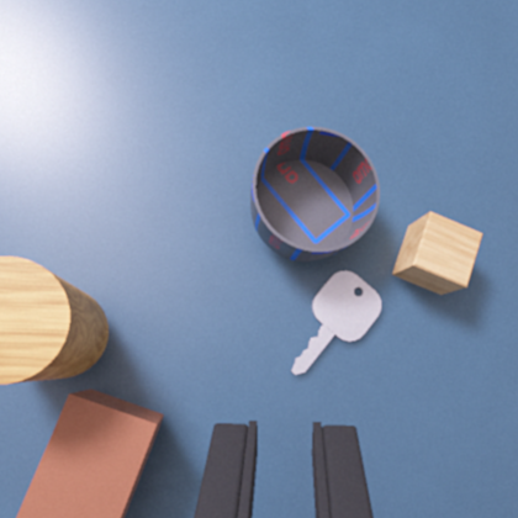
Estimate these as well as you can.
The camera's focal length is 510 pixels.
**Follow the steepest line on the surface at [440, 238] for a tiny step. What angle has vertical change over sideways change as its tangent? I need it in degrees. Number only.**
0

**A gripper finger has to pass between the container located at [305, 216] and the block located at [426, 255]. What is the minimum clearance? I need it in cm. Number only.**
2.0

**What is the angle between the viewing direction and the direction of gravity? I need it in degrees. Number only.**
13

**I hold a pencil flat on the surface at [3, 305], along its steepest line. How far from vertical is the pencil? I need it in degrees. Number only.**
90

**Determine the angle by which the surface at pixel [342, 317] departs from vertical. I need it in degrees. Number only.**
90

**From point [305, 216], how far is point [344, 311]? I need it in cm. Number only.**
4.1

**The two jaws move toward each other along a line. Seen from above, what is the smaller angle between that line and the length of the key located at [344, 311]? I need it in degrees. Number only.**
51

